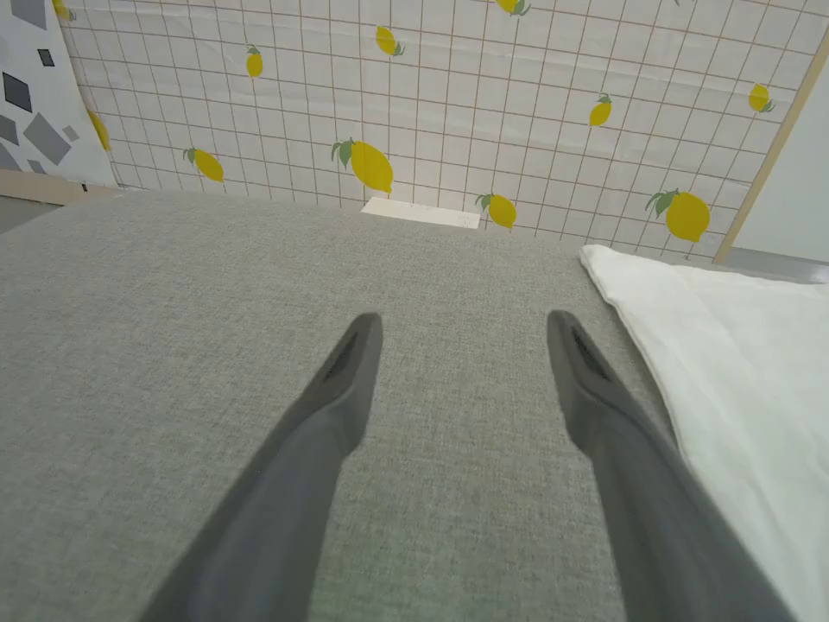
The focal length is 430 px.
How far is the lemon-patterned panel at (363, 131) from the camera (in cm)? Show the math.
Actual size ≈ 126.1 cm
Edge pixels: (110, 131), (787, 131)
Size in pixels = 787 − 110 = 677 px
Distance = focal length × actual size / size in pixels = 430 × 126.1 / 677 = 80.1 cm
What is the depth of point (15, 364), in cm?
17.7
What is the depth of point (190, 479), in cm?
14.1
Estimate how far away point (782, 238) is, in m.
0.940
